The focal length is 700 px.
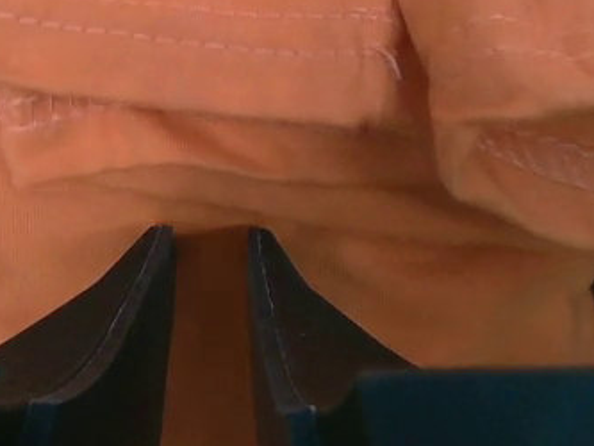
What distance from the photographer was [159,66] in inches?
4.51

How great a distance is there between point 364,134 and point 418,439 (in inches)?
3.95

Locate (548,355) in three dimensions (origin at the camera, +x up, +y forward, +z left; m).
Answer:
(-0.028, 0.160, -0.054)

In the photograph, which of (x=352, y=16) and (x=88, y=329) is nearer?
(x=88, y=329)

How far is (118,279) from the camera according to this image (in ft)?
0.363

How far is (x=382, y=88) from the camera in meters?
0.120

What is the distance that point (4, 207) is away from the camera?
135 millimetres

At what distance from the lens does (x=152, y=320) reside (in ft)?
0.356

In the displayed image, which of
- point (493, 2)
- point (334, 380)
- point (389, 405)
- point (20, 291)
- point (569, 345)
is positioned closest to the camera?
point (389, 405)

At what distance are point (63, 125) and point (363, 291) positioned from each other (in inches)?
2.72

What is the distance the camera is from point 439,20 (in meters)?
0.112

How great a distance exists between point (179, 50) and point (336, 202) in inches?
1.74

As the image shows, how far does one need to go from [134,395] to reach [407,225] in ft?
0.227

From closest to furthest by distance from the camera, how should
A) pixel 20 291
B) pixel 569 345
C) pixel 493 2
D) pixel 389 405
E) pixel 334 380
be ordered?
pixel 389 405
pixel 334 380
pixel 493 2
pixel 20 291
pixel 569 345

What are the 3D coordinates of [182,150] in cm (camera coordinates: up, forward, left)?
(1.3, 12.5, 2.1)

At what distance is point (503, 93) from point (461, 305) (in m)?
0.057

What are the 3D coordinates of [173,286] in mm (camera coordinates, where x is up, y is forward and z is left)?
(-12, 137, 24)

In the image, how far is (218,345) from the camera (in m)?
0.153

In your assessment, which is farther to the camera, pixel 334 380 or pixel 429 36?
pixel 429 36

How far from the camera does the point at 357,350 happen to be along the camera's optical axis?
0.281 ft

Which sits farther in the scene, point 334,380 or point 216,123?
point 216,123

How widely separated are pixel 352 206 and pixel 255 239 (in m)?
0.021

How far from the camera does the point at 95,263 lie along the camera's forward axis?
0.465ft
